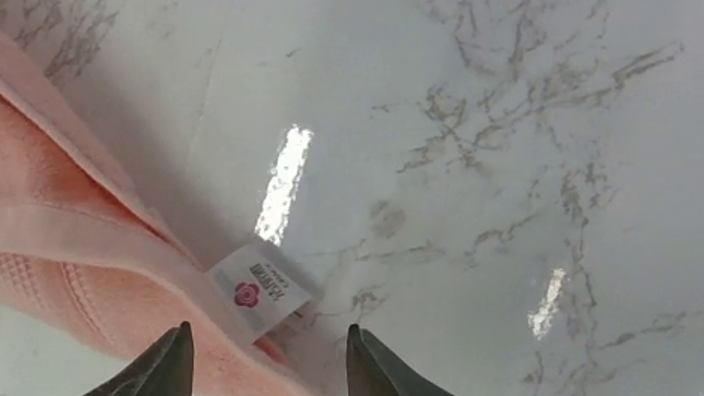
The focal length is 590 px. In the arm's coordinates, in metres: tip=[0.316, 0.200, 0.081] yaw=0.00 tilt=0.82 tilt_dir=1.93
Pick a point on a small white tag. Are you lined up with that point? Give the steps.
Small white tag: at (258, 288)
Spot straight below the gripper: (337, 299)
Gap right in the image ≈ -0.025 m
Gap up in the image ≈ 0.004 m
Image right, in the arm's axes = (cos(yaw), sin(yaw)) = (cos(0.00), sin(0.00)) = (1.000, 0.000)
Image up, in the arm's axes = (-sin(yaw), cos(yaw)) = (0.000, 1.000)
Move = gap right * image right + gap up * image up = -0.025 * (1.000, 0.000) + 0.004 * (0.000, 1.000) = (-0.025, 0.004) m
New position = tip + move = (0.316, 0.200) + (-0.025, 0.004) = (0.291, 0.204) m
Distance to move = sqrt((-0.025)^2 + 0.004^2) = 0.025 m
Lined up (within 0.02 m)? 0.025 >= 0.02, so no
